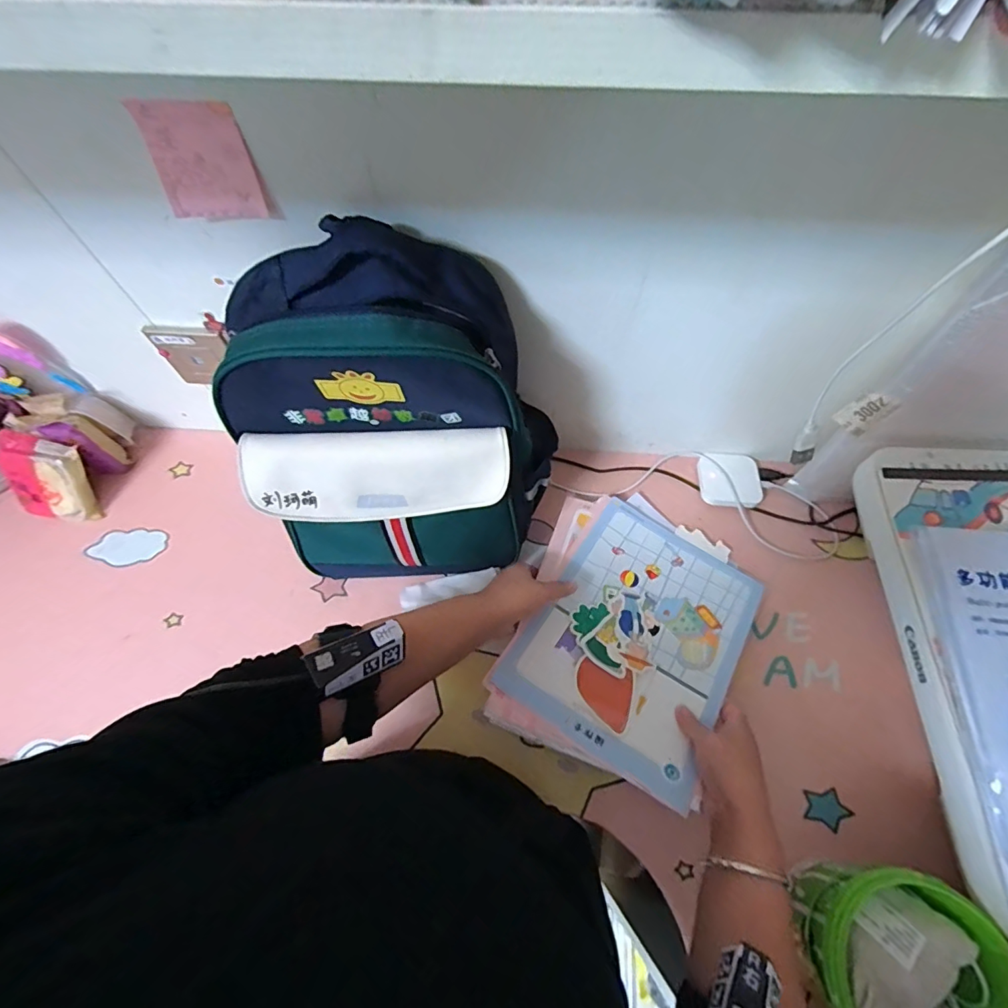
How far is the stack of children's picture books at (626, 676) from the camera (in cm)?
54.0
